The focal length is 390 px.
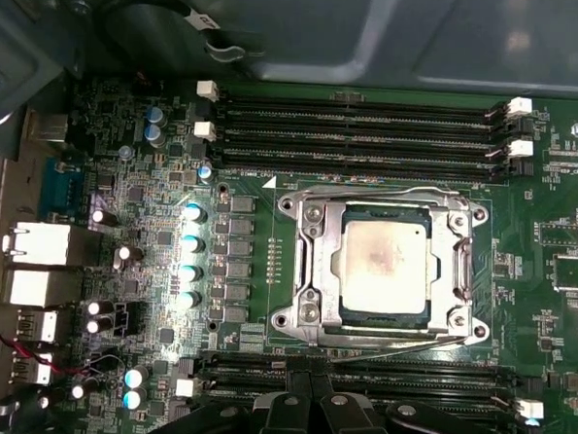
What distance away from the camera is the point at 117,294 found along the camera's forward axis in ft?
0.597

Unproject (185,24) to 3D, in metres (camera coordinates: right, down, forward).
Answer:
(-0.043, -0.079, 0.158)

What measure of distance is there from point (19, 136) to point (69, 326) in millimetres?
87

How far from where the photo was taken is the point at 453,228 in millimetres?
182

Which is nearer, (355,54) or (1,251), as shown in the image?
(1,251)

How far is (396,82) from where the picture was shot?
193mm

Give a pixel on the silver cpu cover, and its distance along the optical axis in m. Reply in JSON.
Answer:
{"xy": [314, 268], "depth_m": 0.179}

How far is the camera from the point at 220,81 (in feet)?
0.648

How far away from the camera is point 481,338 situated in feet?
0.588

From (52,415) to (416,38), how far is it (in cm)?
23.2

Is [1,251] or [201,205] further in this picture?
[201,205]

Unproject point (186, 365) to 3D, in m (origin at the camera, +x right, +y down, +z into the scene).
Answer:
(-0.044, 0.063, 0.160)

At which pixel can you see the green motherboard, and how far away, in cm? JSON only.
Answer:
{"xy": [558, 209], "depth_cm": 19.0}

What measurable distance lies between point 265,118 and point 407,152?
0.072m

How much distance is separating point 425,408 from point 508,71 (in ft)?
0.513

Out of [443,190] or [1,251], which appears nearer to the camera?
[1,251]

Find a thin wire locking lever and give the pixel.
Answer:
[383,192]

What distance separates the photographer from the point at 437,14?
144 millimetres

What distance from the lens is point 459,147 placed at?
19.1cm

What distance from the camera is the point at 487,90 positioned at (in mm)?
194
